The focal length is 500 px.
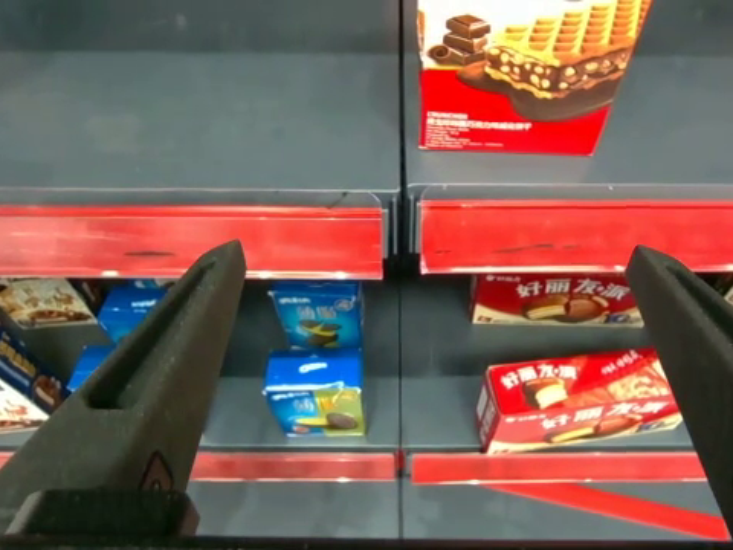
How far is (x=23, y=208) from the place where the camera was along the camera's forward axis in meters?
0.27

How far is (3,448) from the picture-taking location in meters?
0.61

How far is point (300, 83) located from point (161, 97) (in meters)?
0.09

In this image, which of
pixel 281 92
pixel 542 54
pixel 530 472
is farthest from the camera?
pixel 530 472

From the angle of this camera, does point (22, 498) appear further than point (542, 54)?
No

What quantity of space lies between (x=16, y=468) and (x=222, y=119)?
0.887 ft

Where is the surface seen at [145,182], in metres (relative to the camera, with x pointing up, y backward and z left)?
(0.050, -0.278, 0.118)

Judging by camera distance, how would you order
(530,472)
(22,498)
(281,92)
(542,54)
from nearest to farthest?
(22,498) < (542,54) < (281,92) < (530,472)

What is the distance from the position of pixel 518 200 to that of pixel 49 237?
0.816 ft

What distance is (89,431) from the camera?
0.08 m

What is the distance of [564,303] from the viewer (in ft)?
2.11

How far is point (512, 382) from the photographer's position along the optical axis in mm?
522

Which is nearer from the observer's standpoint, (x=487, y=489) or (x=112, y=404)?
(x=112, y=404)

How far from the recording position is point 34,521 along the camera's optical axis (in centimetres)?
6.5

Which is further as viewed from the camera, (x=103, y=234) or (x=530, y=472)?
(x=530, y=472)

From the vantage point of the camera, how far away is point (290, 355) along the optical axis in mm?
538

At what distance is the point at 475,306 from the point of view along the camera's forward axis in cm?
66.3

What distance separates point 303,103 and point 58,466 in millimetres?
282

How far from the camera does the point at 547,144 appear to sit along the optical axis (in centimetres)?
27.8

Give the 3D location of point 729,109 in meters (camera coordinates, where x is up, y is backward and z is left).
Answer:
(0.105, -0.297, -0.229)

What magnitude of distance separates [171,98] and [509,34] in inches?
8.35

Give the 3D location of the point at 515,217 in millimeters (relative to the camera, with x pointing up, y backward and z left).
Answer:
(31, -268, -82)

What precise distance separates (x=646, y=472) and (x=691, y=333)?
0.60 meters
